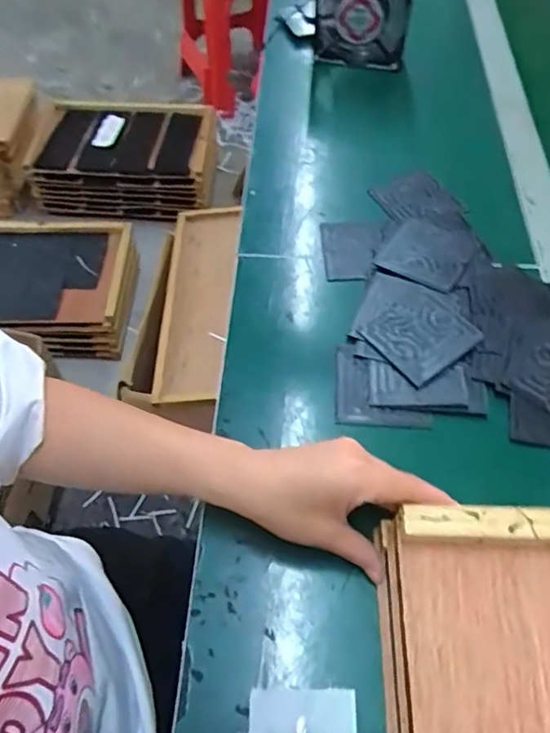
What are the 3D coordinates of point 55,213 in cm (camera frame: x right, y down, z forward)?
(-60.8, -42.5, 157.7)

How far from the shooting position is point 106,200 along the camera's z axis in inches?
60.67

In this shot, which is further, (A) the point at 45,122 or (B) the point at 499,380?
(A) the point at 45,122

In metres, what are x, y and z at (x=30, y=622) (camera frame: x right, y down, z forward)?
(-0.132, 0.138, 0.306)

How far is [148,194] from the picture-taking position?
1511 millimetres

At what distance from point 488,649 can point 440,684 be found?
0.035m

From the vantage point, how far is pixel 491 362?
1.586 feet

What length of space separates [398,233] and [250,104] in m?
1.552

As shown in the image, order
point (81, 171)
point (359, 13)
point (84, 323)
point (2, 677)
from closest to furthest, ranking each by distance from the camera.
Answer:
point (2, 677)
point (359, 13)
point (84, 323)
point (81, 171)

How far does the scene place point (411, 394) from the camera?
0.474 meters

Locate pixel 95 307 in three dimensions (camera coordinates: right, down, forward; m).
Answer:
(-0.402, -0.132, 1.269)

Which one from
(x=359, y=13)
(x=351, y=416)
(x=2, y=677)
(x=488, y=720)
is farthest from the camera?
(x=359, y=13)

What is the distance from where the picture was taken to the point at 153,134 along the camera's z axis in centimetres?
157.1

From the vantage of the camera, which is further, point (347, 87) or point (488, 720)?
point (347, 87)

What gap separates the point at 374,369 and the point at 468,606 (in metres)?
0.205

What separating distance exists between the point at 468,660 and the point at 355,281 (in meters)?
0.338

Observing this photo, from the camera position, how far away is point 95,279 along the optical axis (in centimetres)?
133.5

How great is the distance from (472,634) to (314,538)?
108 mm

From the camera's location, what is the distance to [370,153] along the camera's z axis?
0.705 metres

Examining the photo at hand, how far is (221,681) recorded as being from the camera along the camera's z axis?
36.5cm

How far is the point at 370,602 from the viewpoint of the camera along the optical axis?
1.273 ft

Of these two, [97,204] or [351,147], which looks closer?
[351,147]

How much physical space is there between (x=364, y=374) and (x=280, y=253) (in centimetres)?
16.6
